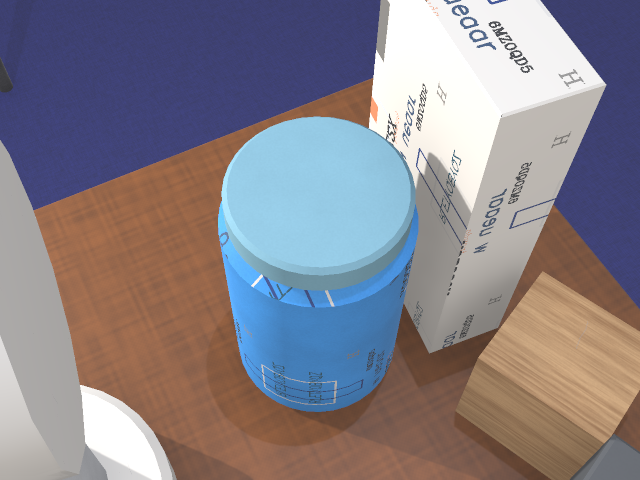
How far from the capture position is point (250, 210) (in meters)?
0.288

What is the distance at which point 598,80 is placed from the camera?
0.260m

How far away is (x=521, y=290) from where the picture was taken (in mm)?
423

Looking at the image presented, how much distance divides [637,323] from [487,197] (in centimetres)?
16.9

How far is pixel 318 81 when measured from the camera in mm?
1652

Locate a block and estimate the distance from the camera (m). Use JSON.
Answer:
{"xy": [554, 379], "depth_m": 0.330}

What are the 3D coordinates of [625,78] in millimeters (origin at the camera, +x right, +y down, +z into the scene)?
(628, -332, 1665)

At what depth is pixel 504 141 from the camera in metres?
0.264

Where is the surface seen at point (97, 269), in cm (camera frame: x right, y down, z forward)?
(-11.7, 1.6, 42.7)

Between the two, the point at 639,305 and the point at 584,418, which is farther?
the point at 639,305

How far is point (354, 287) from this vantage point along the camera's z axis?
291 millimetres

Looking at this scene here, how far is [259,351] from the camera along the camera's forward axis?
1.128 feet

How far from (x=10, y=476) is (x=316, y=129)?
0.177 m

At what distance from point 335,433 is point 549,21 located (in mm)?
209

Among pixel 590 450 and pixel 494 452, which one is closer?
pixel 590 450

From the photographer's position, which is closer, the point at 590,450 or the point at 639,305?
the point at 590,450

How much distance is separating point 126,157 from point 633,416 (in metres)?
1.290

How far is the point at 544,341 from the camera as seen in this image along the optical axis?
1.113 feet

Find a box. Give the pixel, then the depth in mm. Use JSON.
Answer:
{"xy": [477, 145], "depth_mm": 274}
